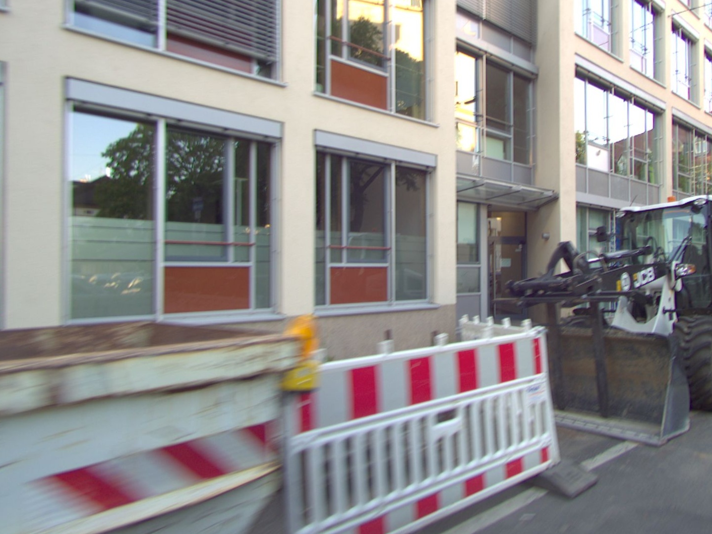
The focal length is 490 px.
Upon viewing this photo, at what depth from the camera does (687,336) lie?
5.05m

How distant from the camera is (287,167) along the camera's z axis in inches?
280

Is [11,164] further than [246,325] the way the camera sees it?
No

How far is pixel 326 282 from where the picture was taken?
7.71m

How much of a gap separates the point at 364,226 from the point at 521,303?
6.38 m

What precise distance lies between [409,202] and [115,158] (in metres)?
5.66

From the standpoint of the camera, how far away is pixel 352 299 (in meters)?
8.01

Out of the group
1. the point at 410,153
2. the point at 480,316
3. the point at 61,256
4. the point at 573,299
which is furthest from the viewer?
the point at 410,153

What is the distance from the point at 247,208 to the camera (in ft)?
27.7

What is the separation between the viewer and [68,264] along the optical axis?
18.6 ft

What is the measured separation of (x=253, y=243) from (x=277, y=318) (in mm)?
1065

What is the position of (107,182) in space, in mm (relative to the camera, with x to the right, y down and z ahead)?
(-5634, -1862, 11615)

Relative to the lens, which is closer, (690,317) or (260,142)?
(690,317)

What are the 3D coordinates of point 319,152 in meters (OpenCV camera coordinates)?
(-0.56, -1.70, 7.64)

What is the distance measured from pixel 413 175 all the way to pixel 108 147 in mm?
5467

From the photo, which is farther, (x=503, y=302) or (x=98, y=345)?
(x=98, y=345)

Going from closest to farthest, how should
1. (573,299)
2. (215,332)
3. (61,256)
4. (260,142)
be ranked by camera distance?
1. (573,299)
2. (61,256)
3. (215,332)
4. (260,142)

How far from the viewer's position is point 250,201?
27.7ft

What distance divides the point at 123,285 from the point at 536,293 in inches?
188

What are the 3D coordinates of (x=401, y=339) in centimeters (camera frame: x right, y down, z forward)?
(79, 119, 835)

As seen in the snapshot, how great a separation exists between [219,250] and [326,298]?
5.96ft

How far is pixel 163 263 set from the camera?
628 cm

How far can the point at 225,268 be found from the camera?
268 inches
